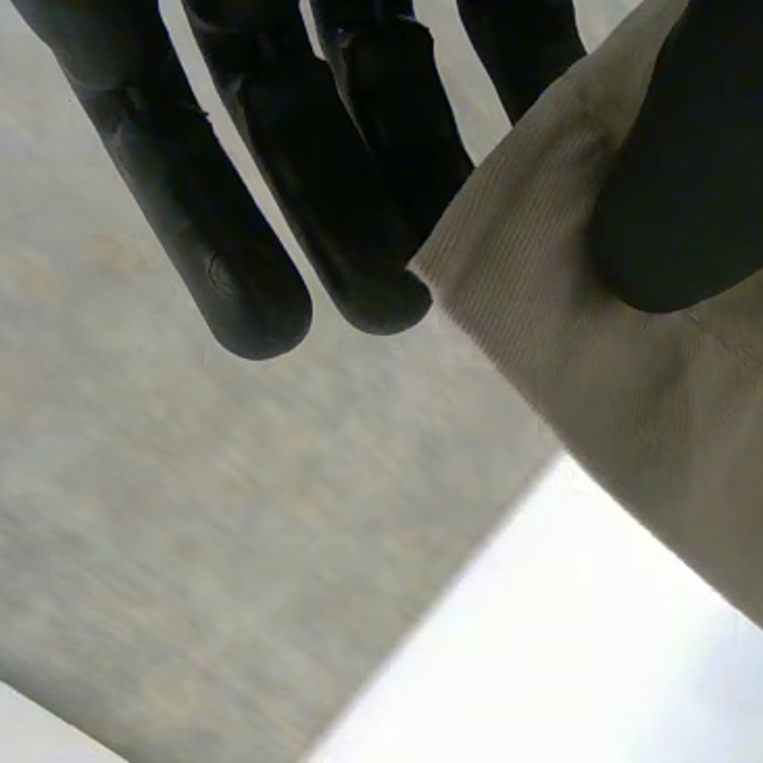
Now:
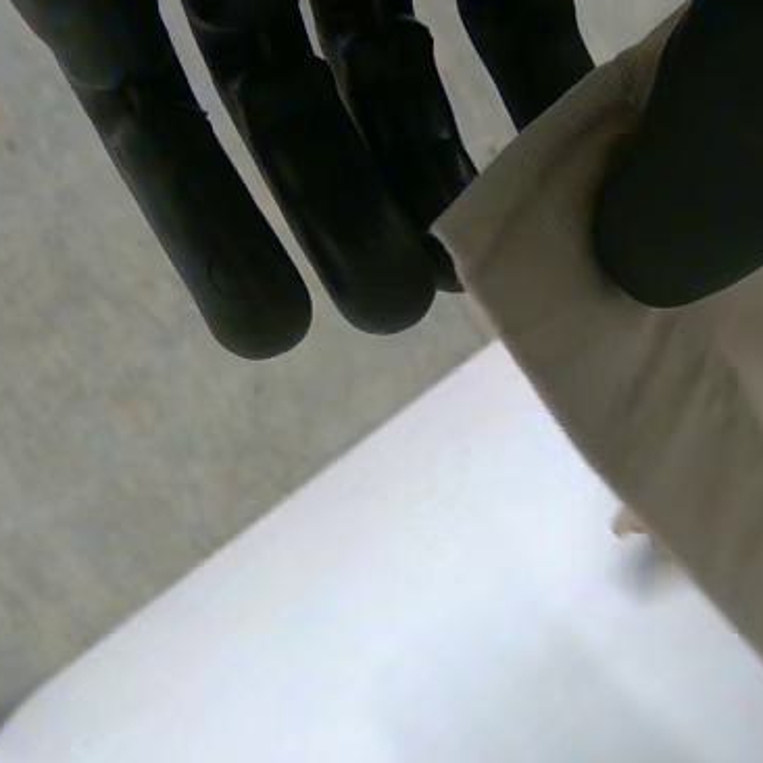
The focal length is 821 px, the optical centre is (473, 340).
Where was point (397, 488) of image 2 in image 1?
[595, 526]
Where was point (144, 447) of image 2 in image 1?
[332, 530]
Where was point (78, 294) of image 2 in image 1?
[239, 397]
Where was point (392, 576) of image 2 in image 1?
[621, 626]
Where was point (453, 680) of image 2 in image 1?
[728, 742]
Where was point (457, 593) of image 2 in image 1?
[701, 638]
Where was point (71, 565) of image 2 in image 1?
[290, 658]
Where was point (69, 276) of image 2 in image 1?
[227, 381]
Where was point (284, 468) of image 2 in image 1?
[470, 521]
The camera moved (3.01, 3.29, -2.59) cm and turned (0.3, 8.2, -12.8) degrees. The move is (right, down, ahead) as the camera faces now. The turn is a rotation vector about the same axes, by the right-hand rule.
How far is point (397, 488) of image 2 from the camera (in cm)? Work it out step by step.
Match in image 1: (595, 526)
Lens distortion: small
Without the rotation = (595, 526) rotated by (-0.3, -8.2, 12.8) degrees = (433, 538)
Disparity in y = 538 - 488 = 50 px
Pixels from centre = 538 - 340 = 198 px
Depth = (focal length * move down - pixels from centre * move ahead) / disparity = (821 * 3.29 - 198 * (-2.59)) / 50 = (2701.09 - (-512.82)) / 50 = 3213.91 / 50 = 64.3 cm
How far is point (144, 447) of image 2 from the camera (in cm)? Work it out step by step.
Match in image 1: (332, 530)
Lens distortion: small
Without the rotation = (332, 530) rotated by (-0.3, -8.2, 12.8) degrees = (166, 491)
Disparity in y = 491 - 447 = 44 px
Pixels from centre = 491 - 340 = 151 px
Depth = (focal length * move down - pixels from centre * move ahead) / disparity = (821 * 3.29 - 151 * (-2.59)) / 44 = (2701.09 - (-391.09)) / 44 = 3092.18 / 44 = 70.3 cm
